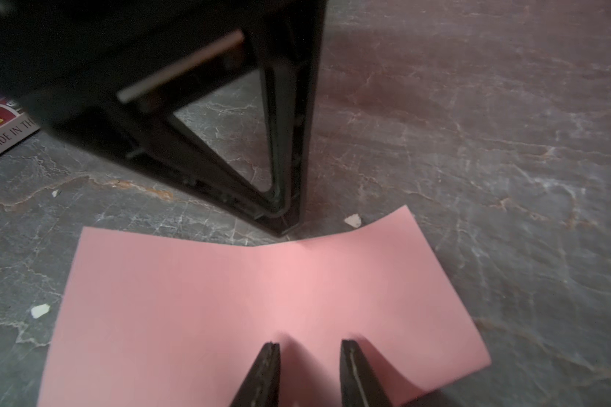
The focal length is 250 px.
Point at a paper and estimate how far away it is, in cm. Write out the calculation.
Pixel: (173, 308)
Opposite edges: (51, 342), (468, 314)
Span in pixels = √((468 - 51)² + (342 - 314)²) = 418 px
True span ≈ 18.2 cm
Depth = focal length · true span / span in pixels = 250 · 18.2 / 418 = 10.9 cm
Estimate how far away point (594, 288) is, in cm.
10.8
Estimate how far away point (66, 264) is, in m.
0.132
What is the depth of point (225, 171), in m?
0.089
